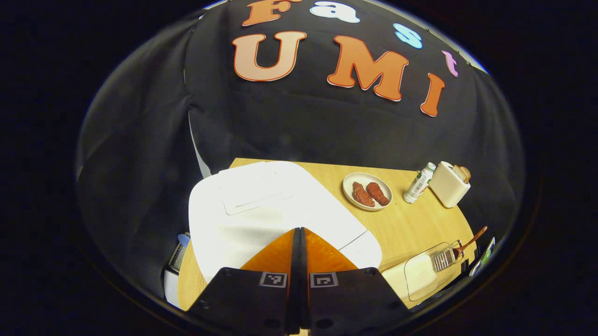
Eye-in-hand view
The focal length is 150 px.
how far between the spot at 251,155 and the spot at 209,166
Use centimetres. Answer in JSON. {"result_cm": 33.7}
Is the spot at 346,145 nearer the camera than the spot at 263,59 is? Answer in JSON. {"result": false}
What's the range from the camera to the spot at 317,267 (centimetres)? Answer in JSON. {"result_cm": 8.0}
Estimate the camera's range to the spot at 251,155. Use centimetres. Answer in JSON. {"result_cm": 79.6}
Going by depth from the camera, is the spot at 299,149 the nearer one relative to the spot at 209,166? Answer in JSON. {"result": true}
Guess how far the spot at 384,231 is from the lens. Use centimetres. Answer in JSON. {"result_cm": 36.8}
